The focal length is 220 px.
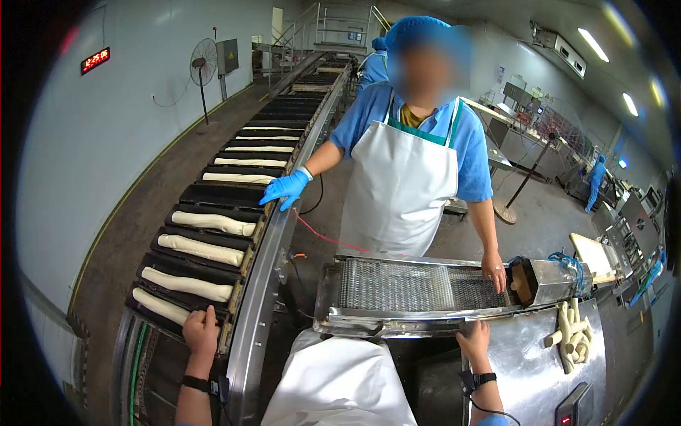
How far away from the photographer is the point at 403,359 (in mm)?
1189

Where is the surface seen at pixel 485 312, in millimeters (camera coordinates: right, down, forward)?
(468, 311, 592)

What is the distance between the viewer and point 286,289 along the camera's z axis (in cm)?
109.1

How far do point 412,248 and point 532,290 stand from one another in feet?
1.76

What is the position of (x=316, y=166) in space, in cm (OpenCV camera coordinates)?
(-11.1, -19.3, 73.7)

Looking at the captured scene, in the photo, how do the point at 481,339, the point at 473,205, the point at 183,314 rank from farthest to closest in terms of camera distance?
1. the point at 473,205
2. the point at 481,339
3. the point at 183,314

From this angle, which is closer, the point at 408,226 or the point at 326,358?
the point at 326,358

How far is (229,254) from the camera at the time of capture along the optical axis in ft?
1.79

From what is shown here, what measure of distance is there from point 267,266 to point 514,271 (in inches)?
36.14

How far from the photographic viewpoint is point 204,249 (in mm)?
540

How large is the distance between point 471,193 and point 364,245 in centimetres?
46.1

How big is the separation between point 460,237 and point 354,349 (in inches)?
58.37

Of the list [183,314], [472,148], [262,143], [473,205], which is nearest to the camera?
[183,314]

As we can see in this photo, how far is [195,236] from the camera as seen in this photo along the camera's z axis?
55.4 cm

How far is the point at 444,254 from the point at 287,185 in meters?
1.62

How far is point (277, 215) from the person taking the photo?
28.09 inches

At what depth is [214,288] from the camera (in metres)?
0.47

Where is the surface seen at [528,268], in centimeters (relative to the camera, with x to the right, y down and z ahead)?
(68.4, 17.8, 61.0)

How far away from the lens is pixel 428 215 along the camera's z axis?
27.44 inches

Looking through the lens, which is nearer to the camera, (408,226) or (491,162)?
(408,226)

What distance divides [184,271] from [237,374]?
1.030 feet

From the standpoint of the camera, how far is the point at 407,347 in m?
1.25

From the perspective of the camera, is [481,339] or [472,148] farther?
[472,148]
